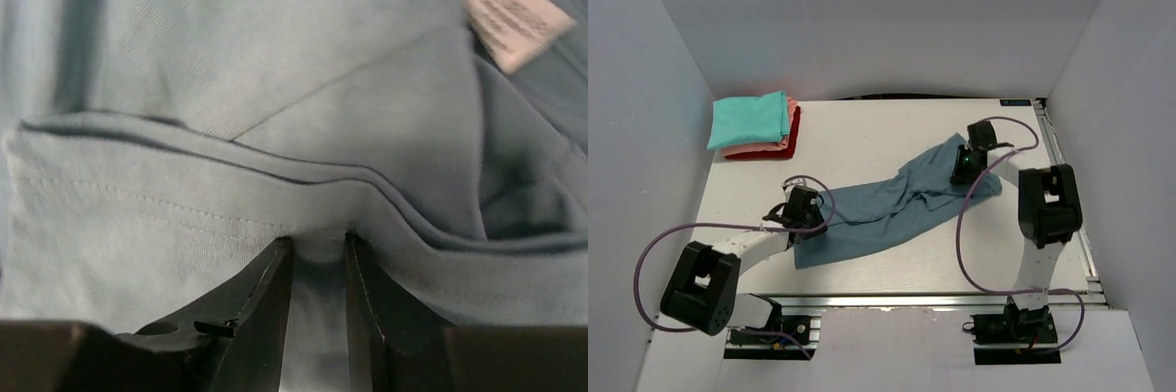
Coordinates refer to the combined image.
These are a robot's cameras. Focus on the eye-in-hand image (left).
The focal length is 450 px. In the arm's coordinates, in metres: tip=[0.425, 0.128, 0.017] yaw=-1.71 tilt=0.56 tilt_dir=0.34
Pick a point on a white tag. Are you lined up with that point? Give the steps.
White tag: pixel (510, 8)
Spot straight below the gripper: (318, 248)
Offset right in the image ≈ 0.049 m
Offset up in the image ≈ 0.074 m
Image right, in the arm's axes = (cos(yaw), sin(yaw)) = (cos(-1.71), sin(-1.71)) = (-0.139, -0.990)
Image up, in the arm's axes = (-sin(yaw), cos(yaw)) = (0.990, -0.139)
Move = offset right · image right + offset up · image up = 0.049 · (-0.139, -0.990) + 0.074 · (0.990, -0.139) = (0.066, -0.059) m
Goal = tip + move = (0.425, 0.128) + (0.066, -0.059) = (0.491, 0.069) m
Length of the move = √(0.066² + (-0.059)²) = 0.089 m
Lined up (within 0.02 m)? 0.089 ≥ 0.02, so no
